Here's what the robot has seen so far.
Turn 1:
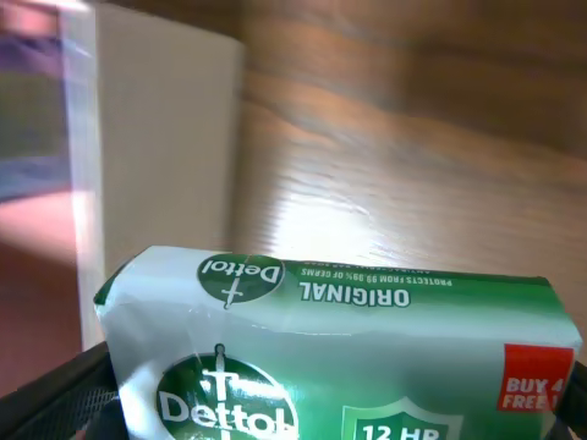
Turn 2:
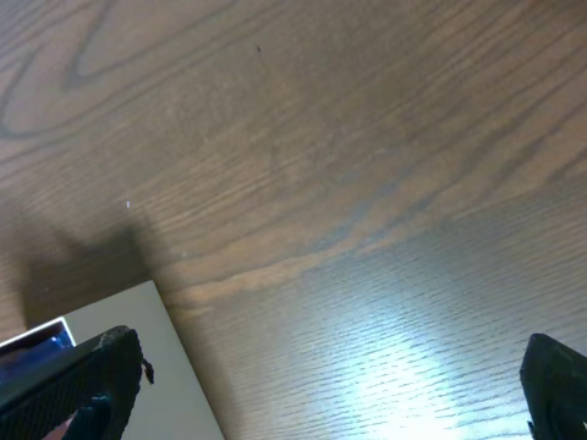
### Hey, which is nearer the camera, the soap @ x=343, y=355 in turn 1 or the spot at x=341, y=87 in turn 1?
Looks like the soap @ x=343, y=355 in turn 1.

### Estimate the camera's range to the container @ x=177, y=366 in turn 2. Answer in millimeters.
Roughly 366 mm from the viewpoint.

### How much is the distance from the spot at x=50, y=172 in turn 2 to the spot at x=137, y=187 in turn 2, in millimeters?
My estimate is 105 mm.

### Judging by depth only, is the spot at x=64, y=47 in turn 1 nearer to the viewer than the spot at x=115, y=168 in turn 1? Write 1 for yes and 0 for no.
0

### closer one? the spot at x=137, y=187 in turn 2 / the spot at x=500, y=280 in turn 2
The spot at x=500, y=280 in turn 2, by the look of it.

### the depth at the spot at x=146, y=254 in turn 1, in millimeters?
The camera is 78 mm from the spot at x=146, y=254 in turn 1.

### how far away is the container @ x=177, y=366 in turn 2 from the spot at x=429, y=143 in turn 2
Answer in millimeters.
That's roughly 288 mm.

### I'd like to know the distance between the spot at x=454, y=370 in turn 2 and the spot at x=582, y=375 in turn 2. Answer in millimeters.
I'd say 245 mm.

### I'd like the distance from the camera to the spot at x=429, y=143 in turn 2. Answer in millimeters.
The camera is 272 mm from the spot at x=429, y=143 in turn 2.

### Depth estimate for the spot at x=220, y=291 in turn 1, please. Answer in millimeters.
Depth: 70 mm.

